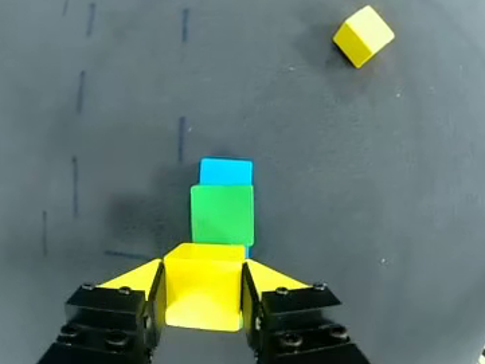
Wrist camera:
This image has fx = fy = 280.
> The blue cube near (225, 172) — depth?
A. 260 mm
B. 163 mm
B.
> The yellow cube near (206, 289) — depth?
A. 100 mm
B. 54 mm
A.
> The green cube near (221, 217) — depth?
A. 134 mm
B. 218 mm
C. 82 mm
A.
> The spot at (146, 51) — depth?
A. 98 mm
B. 187 mm
B.
> The spot at (218, 23) — depth?
A. 377 mm
B. 756 mm
C. 188 mm
C.
